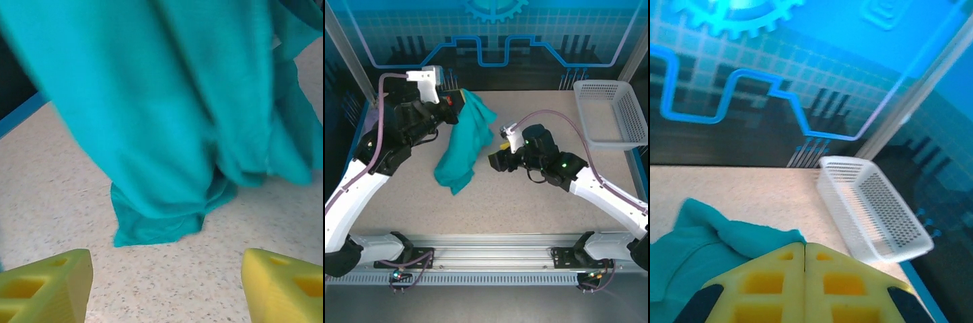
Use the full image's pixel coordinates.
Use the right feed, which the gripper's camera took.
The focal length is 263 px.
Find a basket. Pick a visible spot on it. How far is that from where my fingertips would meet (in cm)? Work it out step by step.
Where the fingertips would meet: pixel (805, 257), depth ≈ 9.3 cm
Basket: pixel (876, 208), depth ≈ 88.4 cm
Forward = object depth - fingertip depth = 88.4 - 9.3 = 79.1 cm
Right of the fingertips ≈ 25.0 cm
Down from the fingertips ≈ 12.7 cm
Distance = √(forward² + right² + down²) = √(79.1² + 25.0² + 12.7²) = 83.9 cm
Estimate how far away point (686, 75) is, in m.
0.509
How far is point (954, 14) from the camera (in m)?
0.650
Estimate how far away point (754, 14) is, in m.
0.478
